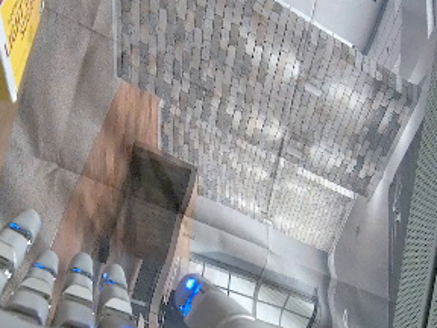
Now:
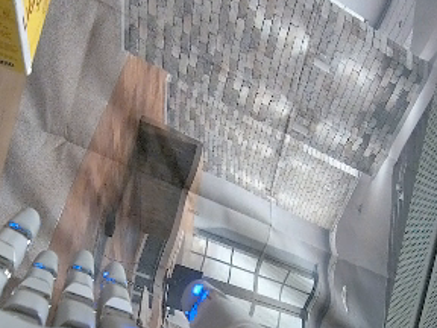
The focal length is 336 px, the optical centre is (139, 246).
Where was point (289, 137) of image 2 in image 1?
[283, 160]
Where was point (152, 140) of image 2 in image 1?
[146, 165]
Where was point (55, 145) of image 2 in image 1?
[47, 171]
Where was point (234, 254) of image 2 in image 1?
[231, 278]
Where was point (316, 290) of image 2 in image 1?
[316, 315]
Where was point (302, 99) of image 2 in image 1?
[295, 122]
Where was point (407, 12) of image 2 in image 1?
[394, 38]
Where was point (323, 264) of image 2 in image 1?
[323, 288]
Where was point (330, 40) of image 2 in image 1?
[320, 65]
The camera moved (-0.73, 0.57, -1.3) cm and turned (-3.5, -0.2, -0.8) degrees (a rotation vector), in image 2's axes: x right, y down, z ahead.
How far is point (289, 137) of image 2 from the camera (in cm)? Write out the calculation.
In image 1: (283, 160)
Lens distortion: small, but non-square pixels can throw off triangulation
Depth by eye: about 66.5 cm
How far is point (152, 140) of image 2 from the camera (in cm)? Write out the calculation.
In image 1: (146, 165)
Lens distortion: small, but non-square pixels can throw off triangulation
Depth by eye: about 58.7 cm
